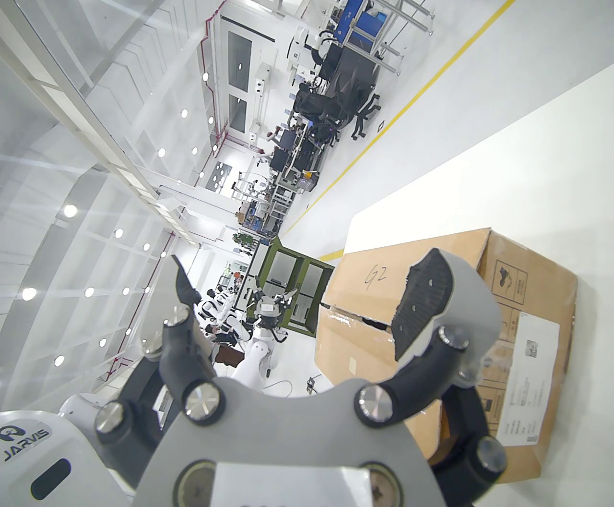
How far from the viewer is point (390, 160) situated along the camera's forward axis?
7.380 ft

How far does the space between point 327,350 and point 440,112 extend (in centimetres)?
210.2

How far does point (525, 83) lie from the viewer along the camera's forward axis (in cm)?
104.3

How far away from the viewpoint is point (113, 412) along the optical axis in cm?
6.1

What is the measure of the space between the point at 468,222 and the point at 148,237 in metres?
7.20

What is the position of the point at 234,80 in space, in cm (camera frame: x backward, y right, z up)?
(-584.1, -160.1, 442.0)

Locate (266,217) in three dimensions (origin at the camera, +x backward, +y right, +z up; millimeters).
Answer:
(-6282, -800, 845)

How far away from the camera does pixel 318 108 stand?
11.030 feet

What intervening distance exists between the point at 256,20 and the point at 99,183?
466.5 centimetres

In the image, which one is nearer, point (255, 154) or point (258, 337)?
point (258, 337)

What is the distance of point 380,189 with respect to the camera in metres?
2.24

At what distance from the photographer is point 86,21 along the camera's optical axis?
2.59 meters

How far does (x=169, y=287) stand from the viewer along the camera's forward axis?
101 millimetres

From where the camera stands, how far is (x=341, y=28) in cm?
255.0

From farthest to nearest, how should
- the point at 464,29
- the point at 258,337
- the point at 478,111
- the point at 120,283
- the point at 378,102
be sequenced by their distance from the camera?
the point at 120,283
the point at 378,102
the point at 464,29
the point at 478,111
the point at 258,337

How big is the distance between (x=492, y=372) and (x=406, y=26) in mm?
4601

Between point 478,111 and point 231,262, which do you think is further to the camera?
point 231,262

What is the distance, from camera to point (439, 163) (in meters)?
1.54

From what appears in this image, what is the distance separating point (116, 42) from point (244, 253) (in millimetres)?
4688

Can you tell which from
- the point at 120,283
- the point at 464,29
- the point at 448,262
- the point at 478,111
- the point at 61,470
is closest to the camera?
the point at 448,262

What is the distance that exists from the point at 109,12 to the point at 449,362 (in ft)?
16.60

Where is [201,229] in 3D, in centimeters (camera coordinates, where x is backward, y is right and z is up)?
(-647.9, -264.9, 54.2)

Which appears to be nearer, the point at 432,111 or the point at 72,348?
the point at 432,111
